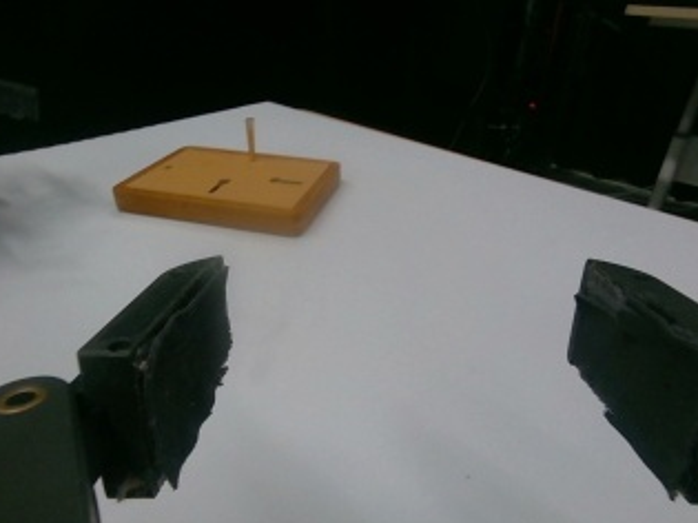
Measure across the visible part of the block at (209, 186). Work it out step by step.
Actual size ≈ 17.5 cm
Edges: (128, 177), (326, 199)
Size in pixels = √((326 - 128)² + (199 - 177)²) = 199 px
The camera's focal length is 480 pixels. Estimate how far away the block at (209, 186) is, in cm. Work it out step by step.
Distance = focal length · actual size / size in pixels = 480 · 17.5 / 199 = 42.2 cm
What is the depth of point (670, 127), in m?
1.727
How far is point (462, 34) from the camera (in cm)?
152.2
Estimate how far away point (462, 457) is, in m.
0.214
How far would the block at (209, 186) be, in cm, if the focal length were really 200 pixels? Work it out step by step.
Distance = focal length · actual size / size in pixels = 200 · 17.5 / 199 = 17.6 cm
